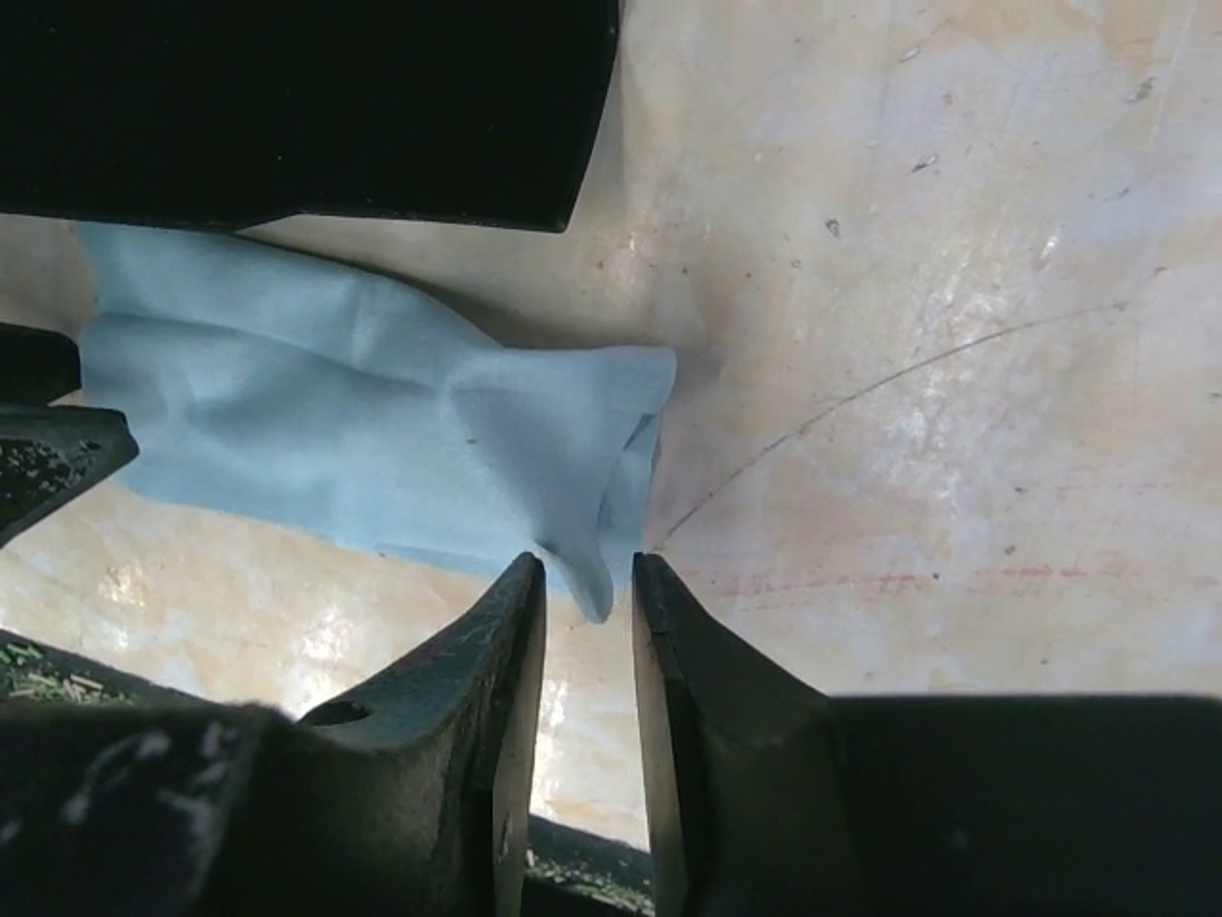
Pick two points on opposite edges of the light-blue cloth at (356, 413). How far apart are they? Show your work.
Physical size ≈ 13.1 cm
Edge pixels: (80, 342), (647, 489)
Size in the image = √((647 − 80)² + (489 − 342)²) = 586 px
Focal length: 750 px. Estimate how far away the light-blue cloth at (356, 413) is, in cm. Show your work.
Distance = focal length × physical size ÷ size in the image = 750 × 13.1 ÷ 586 = 16.8 cm
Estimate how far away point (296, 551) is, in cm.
18.1
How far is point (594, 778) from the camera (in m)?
0.186
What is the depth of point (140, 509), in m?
0.187
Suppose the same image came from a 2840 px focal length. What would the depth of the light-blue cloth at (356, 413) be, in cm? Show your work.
Distance = focal length × physical size ÷ size in the image = 2840 × 13.1 ÷ 586 = 63.5 cm
